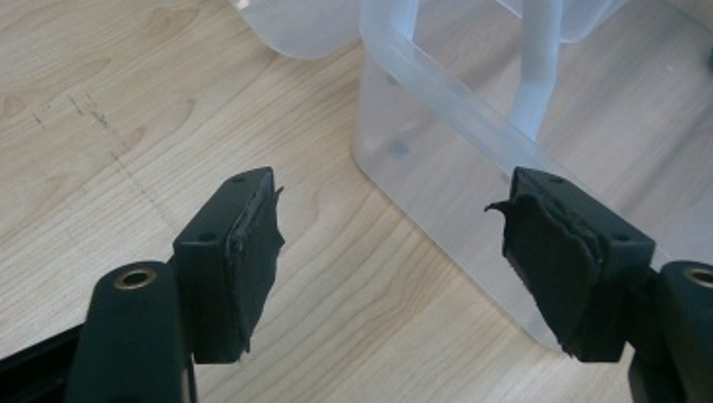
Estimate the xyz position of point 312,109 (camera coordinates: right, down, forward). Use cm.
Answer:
(-2.7, -5.6, 26.0)

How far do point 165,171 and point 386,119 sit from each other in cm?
12.5

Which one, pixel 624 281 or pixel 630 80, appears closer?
pixel 624 281

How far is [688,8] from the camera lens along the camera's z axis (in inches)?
13.47

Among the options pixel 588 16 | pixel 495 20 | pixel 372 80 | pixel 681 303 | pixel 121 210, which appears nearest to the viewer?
pixel 681 303

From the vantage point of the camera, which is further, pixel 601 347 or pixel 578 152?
pixel 578 152

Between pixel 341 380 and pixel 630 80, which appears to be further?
pixel 630 80

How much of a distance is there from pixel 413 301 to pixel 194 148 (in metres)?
0.15

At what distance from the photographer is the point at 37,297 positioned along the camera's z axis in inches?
7.76

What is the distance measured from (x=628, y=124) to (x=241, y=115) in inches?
9.97

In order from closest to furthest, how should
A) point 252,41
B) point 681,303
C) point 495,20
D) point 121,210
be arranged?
point 681,303 < point 121,210 < point 252,41 < point 495,20

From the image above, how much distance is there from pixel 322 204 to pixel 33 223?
0.478ft

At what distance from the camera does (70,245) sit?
0.21 metres

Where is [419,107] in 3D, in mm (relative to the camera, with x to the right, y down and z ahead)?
(27, -40, 178)

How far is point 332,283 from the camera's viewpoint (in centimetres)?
21.3

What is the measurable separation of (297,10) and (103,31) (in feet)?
0.41

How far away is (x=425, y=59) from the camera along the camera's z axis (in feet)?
0.50

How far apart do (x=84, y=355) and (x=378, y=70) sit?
153 millimetres

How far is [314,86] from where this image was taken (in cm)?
26.8

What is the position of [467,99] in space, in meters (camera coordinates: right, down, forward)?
(0.038, -0.035, 0.144)

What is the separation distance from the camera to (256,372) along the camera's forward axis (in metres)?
0.19

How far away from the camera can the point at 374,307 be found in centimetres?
21.0

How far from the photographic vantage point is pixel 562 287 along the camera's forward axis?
3.32 inches
